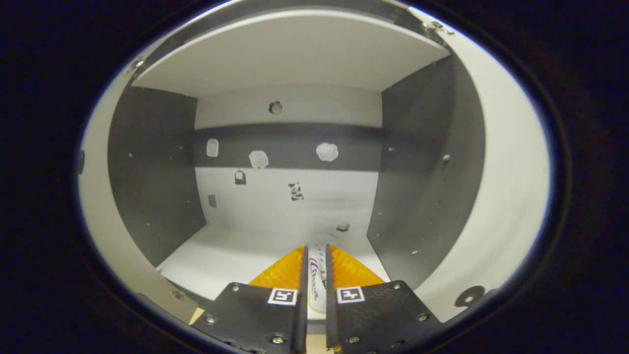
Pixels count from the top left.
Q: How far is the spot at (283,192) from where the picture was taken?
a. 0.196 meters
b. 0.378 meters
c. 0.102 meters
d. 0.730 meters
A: b. 0.378 meters
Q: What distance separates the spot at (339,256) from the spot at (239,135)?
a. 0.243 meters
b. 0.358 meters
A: b. 0.358 meters
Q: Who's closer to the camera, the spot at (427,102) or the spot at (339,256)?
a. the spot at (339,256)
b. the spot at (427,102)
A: a. the spot at (339,256)
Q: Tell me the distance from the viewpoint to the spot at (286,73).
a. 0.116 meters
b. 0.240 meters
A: b. 0.240 meters
